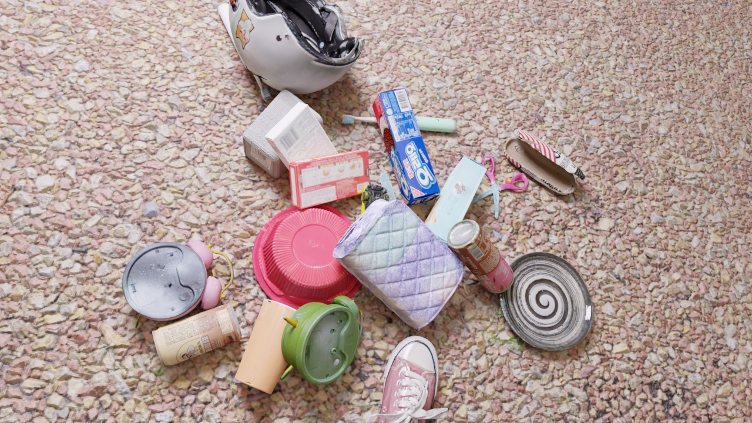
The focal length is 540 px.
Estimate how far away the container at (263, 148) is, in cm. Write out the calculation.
Edge pixels: (286, 90), (268, 173)
Physical size ~ 14.8 cm
Apparent size = sqrt((286 - 268)**2 + (173 - 90)**2) = 85 px
Distance = focal length * physical size / apparent size = 540 * 14.8 / 85 = 94.0 cm
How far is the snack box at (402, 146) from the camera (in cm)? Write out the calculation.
Edge pixels: (385, 91), (423, 201)
Physical size ~ 21.1 cm
Apparent size = sqrt((423 - 385)**2 + (201 - 91)**2) = 116 px
Distance = focal length * physical size / apparent size = 540 * 21.1 / 116 = 98.2 cm
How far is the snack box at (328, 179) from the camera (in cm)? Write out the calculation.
Edge pixels: (290, 187), (368, 173)
Physical size ~ 13.3 cm
Apparent size = sqrt((368 - 290)**2 + (187 - 173)**2) = 79 px
Distance = focal length * physical size / apparent size = 540 * 13.3 / 79 = 90.9 cm
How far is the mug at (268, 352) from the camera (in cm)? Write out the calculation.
Edge pixels: (285, 304), (255, 388)
Physical size ~ 13.3 cm
Apparent size = sqrt((285 - 255)**2 + (388 - 304)**2) = 89 px
Distance = focal length * physical size / apparent size = 540 * 13.3 / 89 = 80.7 cm
